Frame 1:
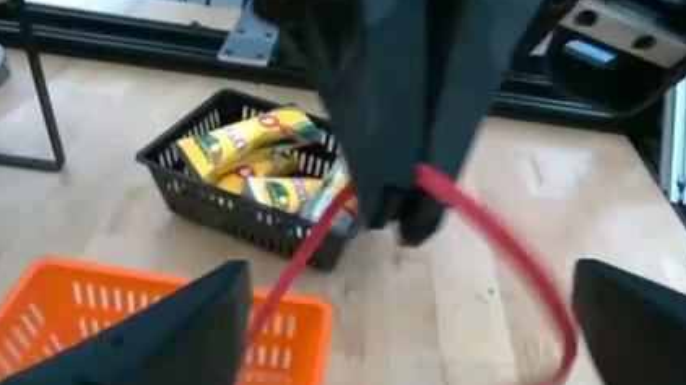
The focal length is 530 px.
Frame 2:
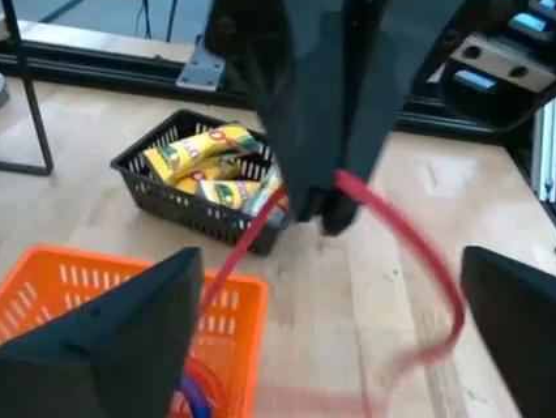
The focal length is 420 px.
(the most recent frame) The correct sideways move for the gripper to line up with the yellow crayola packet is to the left.
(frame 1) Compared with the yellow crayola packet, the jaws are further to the right in the image.
